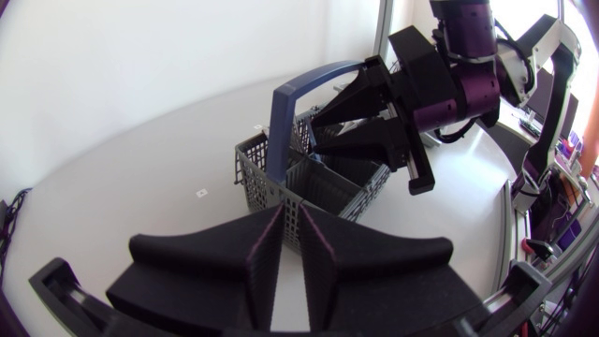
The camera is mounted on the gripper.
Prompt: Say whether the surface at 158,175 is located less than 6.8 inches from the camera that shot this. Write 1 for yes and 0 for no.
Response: 0

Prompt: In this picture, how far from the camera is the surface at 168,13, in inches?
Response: About 17.0 inches from the camera.

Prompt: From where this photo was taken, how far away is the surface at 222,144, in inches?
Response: About 17.9 inches.

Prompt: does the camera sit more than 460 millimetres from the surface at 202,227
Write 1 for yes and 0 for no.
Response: 0

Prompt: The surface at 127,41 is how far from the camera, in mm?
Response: Estimated at 387 millimetres.

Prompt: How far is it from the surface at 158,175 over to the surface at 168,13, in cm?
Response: 45.3 centimetres or so.

